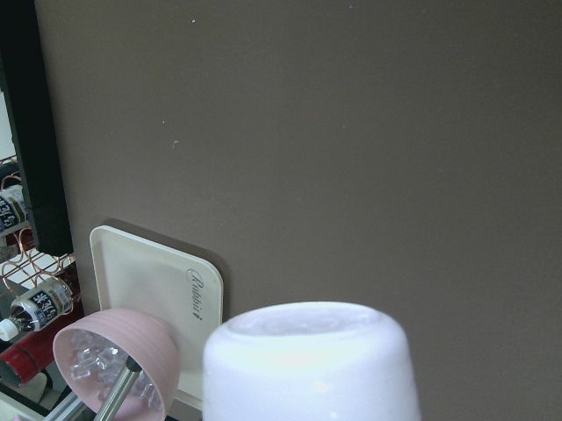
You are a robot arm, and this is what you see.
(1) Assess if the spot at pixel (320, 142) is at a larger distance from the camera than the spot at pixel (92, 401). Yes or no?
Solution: no
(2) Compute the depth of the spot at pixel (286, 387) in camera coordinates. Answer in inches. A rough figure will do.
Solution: 3 in
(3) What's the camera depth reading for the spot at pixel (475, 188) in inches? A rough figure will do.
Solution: 14 in
